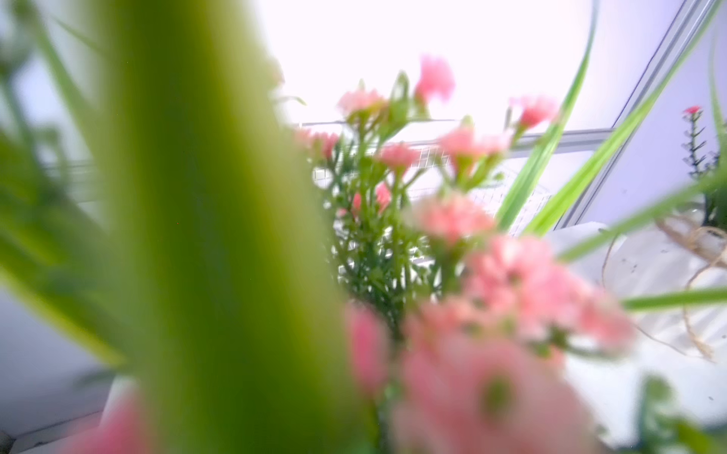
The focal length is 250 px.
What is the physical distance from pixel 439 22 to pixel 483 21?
0.234 feet

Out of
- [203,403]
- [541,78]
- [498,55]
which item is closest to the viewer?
[203,403]

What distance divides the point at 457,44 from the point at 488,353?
0.431 metres

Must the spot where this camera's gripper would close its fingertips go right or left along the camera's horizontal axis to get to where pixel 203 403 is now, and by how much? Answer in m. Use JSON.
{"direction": "left", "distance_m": 0.041}

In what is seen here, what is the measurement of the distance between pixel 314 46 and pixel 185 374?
1.206ft

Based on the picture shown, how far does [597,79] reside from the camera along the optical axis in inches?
18.75

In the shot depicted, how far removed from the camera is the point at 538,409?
0.060 metres

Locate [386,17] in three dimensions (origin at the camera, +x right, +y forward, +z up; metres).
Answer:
(0.038, 0.338, 0.257)

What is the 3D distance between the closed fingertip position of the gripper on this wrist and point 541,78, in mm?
542

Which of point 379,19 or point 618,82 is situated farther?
point 618,82

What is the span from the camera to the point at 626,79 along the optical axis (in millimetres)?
492

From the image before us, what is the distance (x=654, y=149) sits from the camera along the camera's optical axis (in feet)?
1.728

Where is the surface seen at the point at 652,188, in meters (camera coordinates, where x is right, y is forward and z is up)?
(0.636, 0.548, 0.072)

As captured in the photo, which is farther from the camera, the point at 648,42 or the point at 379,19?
the point at 648,42

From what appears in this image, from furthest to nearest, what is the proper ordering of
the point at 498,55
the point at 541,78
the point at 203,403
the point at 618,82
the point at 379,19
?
the point at 618,82 → the point at 541,78 → the point at 498,55 → the point at 379,19 → the point at 203,403

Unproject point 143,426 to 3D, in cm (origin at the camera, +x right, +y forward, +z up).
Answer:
(-5.1, 6.1, -4.6)

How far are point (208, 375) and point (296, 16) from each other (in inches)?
14.70

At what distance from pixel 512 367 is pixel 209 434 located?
80 mm

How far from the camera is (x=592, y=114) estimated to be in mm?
511

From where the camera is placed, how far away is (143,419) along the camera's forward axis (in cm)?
6.3

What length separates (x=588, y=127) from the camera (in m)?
0.525

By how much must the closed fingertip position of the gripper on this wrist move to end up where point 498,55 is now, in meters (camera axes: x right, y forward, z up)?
(0.221, 0.303, 0.297)

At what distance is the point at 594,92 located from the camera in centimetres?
48.8

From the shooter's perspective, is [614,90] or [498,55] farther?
[614,90]

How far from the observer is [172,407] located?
0.217 feet

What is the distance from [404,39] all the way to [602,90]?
16.88 inches
